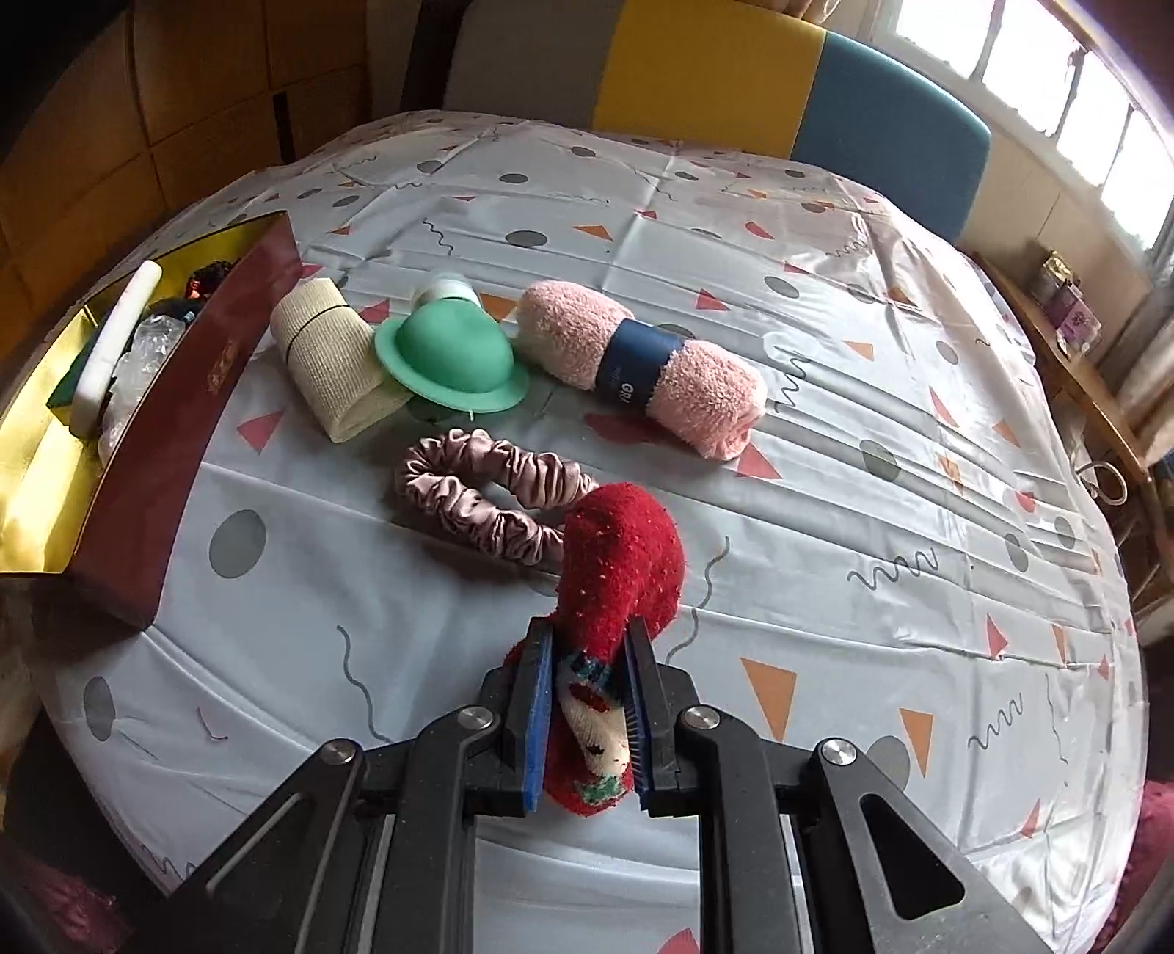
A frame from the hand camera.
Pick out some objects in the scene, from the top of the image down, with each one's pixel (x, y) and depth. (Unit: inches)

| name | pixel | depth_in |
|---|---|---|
| beige bandage roll | [326, 347] | 6.9 |
| green silicone object | [450, 353] | 6.8 |
| pink rolled towel | [701, 392] | 7.1 |
| pink satin scrunchie headband | [429, 475] | 6.4 |

